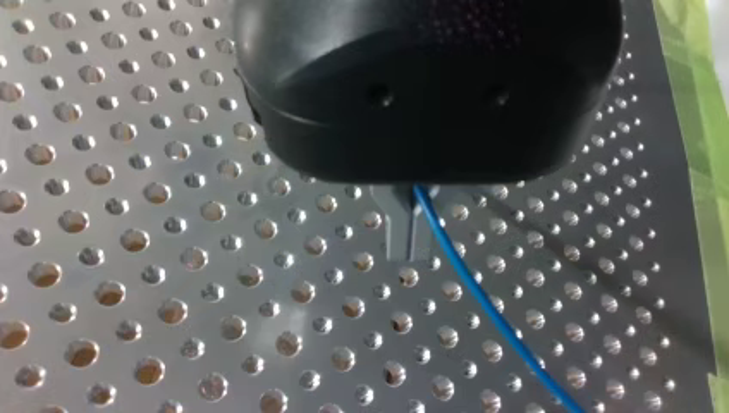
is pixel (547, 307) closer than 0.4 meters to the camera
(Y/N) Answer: Y
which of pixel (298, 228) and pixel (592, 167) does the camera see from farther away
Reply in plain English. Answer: The farther one is pixel (592, 167).
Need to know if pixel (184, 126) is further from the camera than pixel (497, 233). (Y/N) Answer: N
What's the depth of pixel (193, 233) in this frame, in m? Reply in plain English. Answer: Maybe 0.189 meters.
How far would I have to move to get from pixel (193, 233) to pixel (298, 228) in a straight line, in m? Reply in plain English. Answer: Around 0.039 meters, point to point.
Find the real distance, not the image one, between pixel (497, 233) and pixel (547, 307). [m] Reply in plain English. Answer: Straight line: 0.039 meters.
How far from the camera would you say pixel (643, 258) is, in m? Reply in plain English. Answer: Roughly 0.267 meters from the viewpoint.
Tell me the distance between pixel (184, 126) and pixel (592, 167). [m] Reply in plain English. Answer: Close to 0.209 meters.
